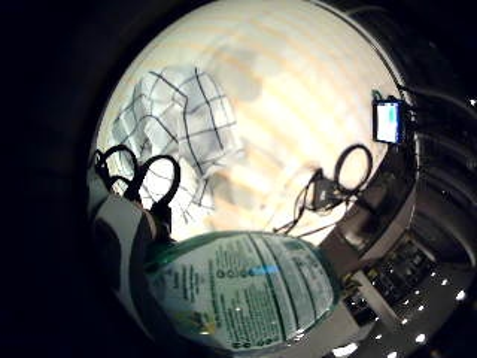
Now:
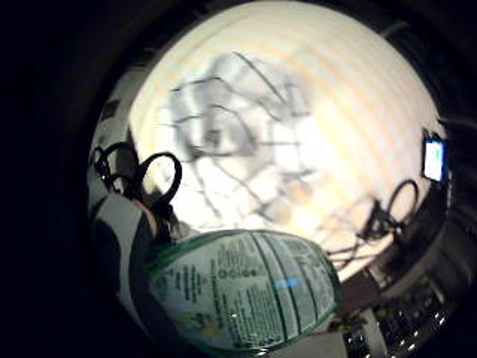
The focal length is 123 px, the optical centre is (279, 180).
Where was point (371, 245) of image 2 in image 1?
[325, 215]
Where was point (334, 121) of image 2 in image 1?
[251, 96]
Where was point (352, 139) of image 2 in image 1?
[274, 110]
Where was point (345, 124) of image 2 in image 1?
[263, 97]
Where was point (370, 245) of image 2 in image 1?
[326, 215]
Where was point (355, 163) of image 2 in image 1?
[282, 134]
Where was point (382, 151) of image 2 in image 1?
[316, 117]
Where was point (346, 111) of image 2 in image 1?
[265, 83]
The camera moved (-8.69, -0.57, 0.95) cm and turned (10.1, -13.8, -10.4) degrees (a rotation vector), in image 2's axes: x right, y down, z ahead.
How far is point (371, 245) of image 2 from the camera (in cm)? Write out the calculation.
Match in image 1: (325, 215)
Lens distortion: too large to triangulate
Estimated depth ≈ 27.6 cm
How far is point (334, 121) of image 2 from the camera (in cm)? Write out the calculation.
Match in image 1: (251, 96)
Lens distortion: too large to triangulate
Estimated depth ≈ 20.8 cm
